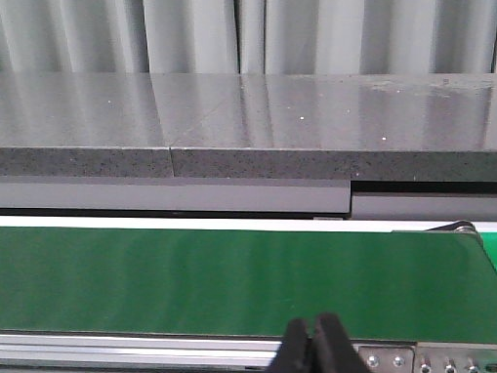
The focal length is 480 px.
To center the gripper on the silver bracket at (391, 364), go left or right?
right

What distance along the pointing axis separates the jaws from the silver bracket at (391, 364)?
15.2 cm

